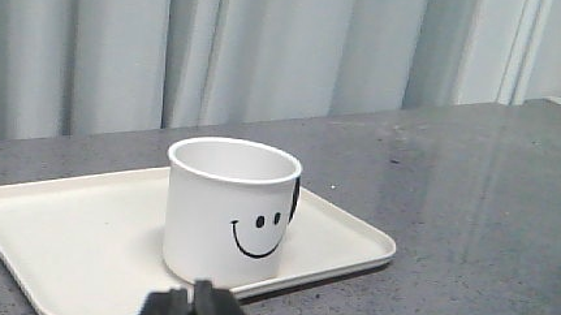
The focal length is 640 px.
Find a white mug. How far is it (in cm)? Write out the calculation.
Location: (232, 191)
Edge pixels: (167, 207), (290, 218)
Size in pixels = √((290 - 167)² + (218 - 207)²) = 123 px
Physical size ≈ 8.5 cm
Depth = focal length · physical size / size in pixels = 640 · 8.5 / 123 = 44.2 cm
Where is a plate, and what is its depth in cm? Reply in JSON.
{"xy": [76, 238], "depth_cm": 49.8}
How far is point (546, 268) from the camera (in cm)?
54.7
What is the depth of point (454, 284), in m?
0.502
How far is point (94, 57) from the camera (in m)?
0.753
